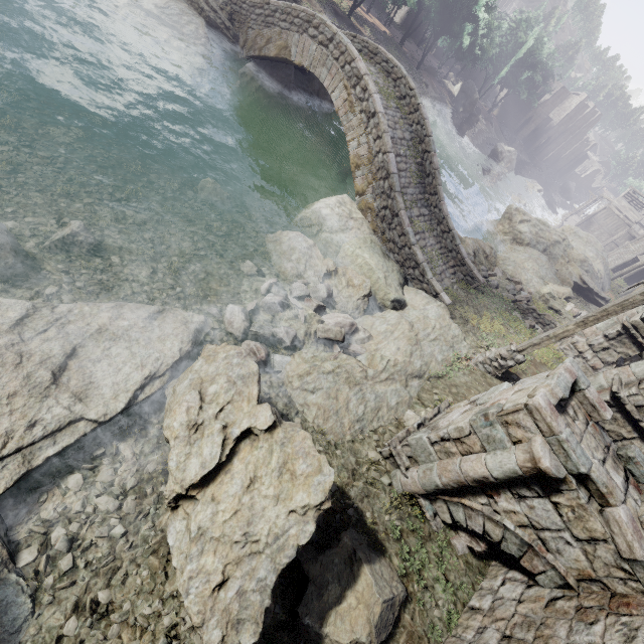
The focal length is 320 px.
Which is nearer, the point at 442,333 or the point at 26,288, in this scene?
the point at 26,288

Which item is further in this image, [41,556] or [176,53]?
[176,53]

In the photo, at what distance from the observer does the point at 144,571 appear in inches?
178

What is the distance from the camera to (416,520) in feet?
20.7

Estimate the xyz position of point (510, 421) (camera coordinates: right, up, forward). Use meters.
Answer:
(2.89, -1.52, 4.94)

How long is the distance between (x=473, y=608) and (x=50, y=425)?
7.38m

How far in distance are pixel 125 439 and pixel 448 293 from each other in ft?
40.2

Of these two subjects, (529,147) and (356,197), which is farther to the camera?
(529,147)

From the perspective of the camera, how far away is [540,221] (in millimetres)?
25016

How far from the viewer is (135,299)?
7.52m

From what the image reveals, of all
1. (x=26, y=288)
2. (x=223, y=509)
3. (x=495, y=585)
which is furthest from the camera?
(x=26, y=288)

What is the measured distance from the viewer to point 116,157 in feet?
33.4

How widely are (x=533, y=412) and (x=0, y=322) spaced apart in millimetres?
8675

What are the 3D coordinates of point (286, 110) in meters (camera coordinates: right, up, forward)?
(-1.86, 11.02, 16.75)

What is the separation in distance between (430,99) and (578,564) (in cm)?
4650

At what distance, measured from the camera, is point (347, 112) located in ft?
41.9

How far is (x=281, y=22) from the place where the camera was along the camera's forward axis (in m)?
13.8

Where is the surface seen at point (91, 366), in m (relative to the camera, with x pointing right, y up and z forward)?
(-4.11, -0.80, 5.73)

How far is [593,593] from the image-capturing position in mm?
4555

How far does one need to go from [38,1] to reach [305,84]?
1098cm

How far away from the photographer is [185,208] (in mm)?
10352

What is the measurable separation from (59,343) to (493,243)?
26854 mm

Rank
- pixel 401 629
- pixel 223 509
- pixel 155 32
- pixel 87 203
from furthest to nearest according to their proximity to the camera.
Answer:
pixel 155 32 → pixel 87 203 → pixel 401 629 → pixel 223 509
